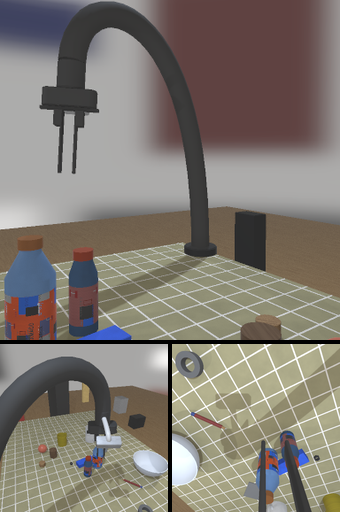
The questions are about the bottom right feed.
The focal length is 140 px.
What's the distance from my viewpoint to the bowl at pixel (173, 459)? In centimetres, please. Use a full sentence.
The bowl at pixel (173, 459) appears at a camera distance of 47.7cm.
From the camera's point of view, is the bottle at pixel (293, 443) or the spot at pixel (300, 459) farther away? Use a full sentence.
Between the spot at pixel (300, 459) and the bottle at pixel (293, 443), the object deeper in the scene is the spot at pixel (300, 459).
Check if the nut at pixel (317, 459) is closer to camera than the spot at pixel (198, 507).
Yep.
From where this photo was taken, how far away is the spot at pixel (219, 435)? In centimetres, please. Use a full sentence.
Measured from the camera, the spot at pixel (219, 435) is 42.4cm away.
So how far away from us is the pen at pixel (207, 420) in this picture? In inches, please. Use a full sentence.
The pen at pixel (207, 420) is at a depth of 15.5in.
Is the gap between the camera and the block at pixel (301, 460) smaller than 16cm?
Nope.
